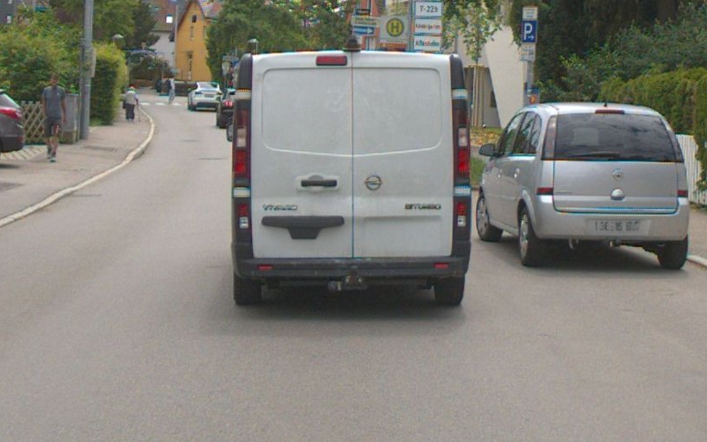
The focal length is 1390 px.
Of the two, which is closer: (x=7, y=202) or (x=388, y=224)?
(x=388, y=224)

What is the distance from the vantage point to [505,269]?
45.2ft

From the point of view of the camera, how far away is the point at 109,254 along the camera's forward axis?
48.7ft

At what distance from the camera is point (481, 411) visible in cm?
726

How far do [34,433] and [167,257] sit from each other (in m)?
7.81

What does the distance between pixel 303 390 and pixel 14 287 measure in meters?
5.26

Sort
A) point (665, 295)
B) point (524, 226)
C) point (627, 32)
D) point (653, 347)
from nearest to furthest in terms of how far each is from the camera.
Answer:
point (653, 347) → point (665, 295) → point (524, 226) → point (627, 32)

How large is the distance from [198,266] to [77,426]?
693 centimetres

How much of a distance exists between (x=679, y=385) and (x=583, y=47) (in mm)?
26953

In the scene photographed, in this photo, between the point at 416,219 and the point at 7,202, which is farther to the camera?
the point at 7,202

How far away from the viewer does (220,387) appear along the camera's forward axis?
7912mm

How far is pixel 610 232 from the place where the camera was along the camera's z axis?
13.8 meters

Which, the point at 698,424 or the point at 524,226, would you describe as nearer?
the point at 698,424

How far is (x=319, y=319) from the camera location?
34.3 ft

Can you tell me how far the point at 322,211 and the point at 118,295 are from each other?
241 cm

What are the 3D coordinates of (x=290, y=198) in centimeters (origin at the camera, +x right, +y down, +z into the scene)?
(-45, -16, 1010)

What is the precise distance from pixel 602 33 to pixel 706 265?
20161mm

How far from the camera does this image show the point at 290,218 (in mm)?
10099

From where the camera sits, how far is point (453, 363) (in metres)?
8.81

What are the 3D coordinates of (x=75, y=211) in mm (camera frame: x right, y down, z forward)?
(-4146, -137, 20867)

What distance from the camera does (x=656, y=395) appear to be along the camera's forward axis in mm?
7766

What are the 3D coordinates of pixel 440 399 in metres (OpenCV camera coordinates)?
(0.47, 0.92, 7.63)

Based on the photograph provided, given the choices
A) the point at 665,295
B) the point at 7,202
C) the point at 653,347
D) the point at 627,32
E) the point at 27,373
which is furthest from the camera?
the point at 627,32
